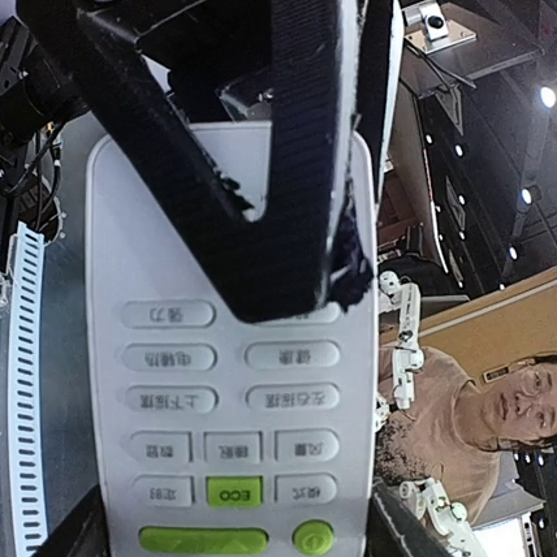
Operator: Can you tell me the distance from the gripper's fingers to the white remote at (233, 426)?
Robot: My estimate: 2.9 centimetres.
